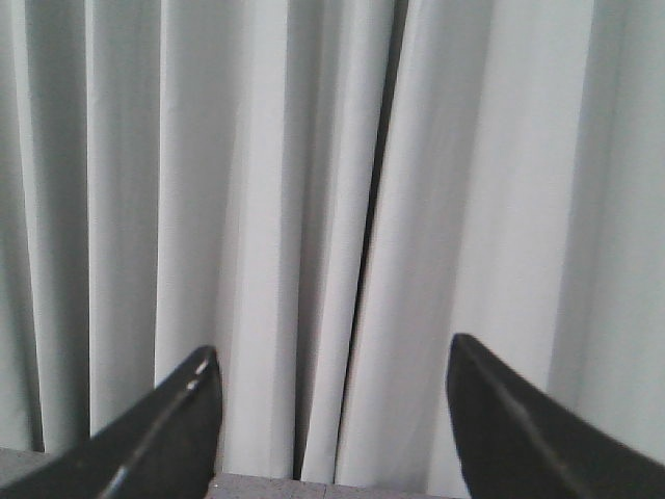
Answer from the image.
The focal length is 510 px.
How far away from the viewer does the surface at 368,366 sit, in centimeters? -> 61.8
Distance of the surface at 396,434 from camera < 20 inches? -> No.
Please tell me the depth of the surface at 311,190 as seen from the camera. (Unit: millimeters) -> 634
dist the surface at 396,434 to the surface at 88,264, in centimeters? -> 45.8
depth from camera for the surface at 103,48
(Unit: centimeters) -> 59.3
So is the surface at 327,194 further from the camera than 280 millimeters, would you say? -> Yes.
